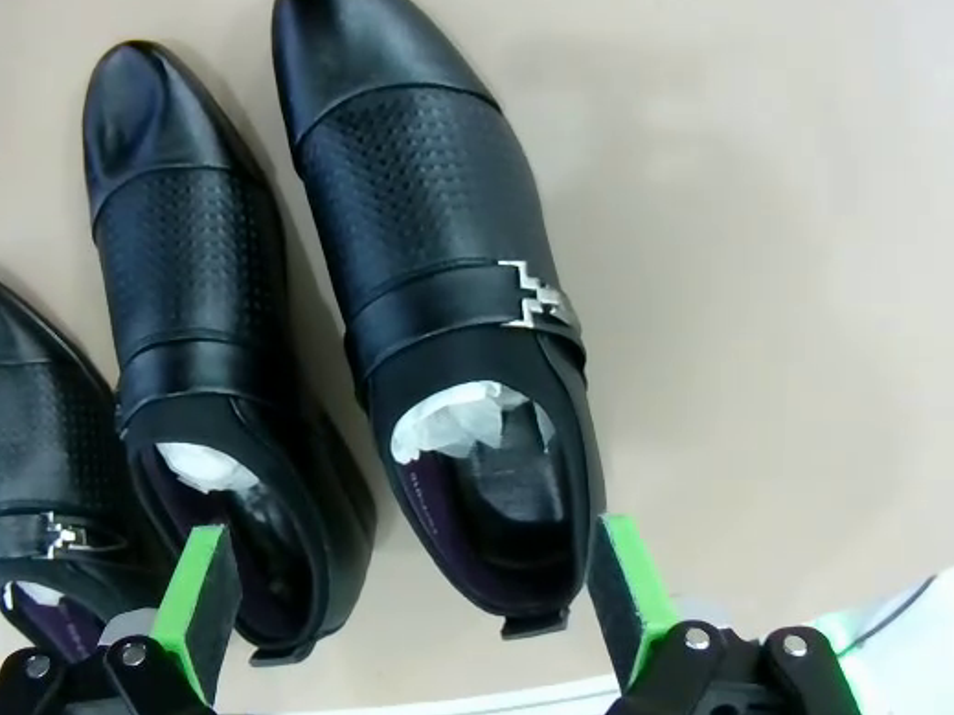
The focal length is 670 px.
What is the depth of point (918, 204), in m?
0.247
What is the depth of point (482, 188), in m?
0.235
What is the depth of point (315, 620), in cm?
24.6
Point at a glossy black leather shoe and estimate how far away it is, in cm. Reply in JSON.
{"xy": [410, 162], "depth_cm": 23.1}
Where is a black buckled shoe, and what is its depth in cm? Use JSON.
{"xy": [67, 567], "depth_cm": 28.3}
